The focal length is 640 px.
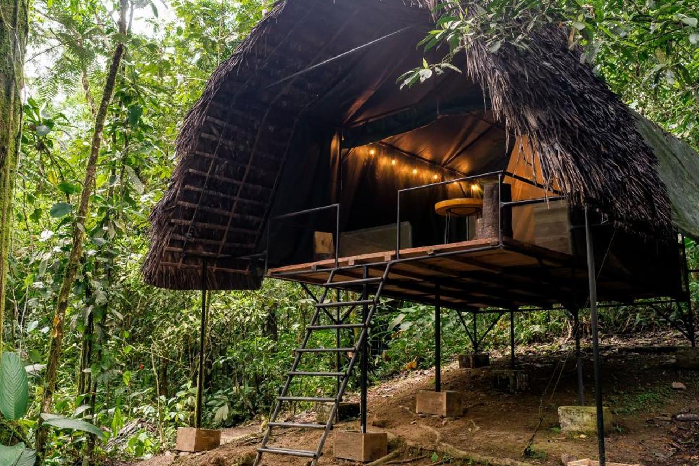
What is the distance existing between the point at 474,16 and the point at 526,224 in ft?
6.74

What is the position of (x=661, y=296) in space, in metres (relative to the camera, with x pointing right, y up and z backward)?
(3.38, -0.68, -7.37)

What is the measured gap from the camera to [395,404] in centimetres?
694

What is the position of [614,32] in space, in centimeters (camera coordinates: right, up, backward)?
(170, 130, -427)

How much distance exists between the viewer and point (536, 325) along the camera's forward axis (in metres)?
9.63

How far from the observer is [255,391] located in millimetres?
8528

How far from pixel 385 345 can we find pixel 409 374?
1083 mm

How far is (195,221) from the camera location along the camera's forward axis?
598cm

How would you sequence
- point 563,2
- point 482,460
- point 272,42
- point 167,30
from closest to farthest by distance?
1. point 563,2
2. point 482,460
3. point 272,42
4. point 167,30

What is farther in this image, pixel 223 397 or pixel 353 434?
pixel 223 397

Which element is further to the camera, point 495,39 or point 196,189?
point 196,189

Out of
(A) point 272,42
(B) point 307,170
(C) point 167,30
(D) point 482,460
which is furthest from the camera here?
(C) point 167,30

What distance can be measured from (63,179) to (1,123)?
99cm

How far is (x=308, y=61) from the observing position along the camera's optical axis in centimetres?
622

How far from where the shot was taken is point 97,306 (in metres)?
5.19

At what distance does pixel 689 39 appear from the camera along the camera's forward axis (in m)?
4.37

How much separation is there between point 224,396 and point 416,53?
5071 millimetres

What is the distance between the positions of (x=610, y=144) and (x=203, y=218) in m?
3.59

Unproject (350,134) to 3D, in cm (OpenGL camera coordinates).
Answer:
(0, 108, -695)

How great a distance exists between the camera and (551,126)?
14.5 feet

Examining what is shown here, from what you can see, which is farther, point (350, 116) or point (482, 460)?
point (350, 116)

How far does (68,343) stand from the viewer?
6.25 m

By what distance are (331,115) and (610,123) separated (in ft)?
9.10
